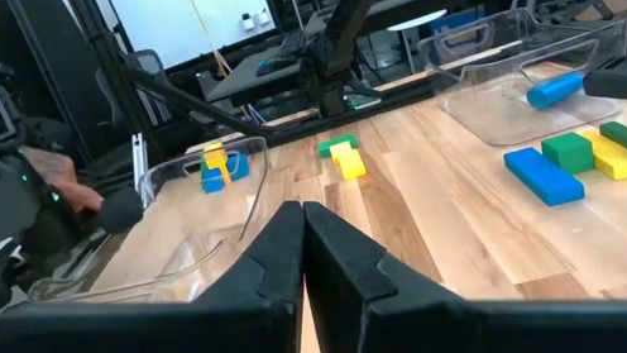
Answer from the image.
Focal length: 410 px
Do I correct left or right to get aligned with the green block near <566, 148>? right
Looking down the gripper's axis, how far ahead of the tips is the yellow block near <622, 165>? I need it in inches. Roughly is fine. 9
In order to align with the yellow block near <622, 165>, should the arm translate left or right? right
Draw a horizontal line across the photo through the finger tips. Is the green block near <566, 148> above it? yes
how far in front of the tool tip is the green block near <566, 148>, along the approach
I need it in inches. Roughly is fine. 10
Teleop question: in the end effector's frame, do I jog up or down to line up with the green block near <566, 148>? down
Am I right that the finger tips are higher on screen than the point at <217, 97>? no
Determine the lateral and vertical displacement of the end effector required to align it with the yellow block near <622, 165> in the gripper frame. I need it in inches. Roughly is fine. 12 to the right, then 3 down
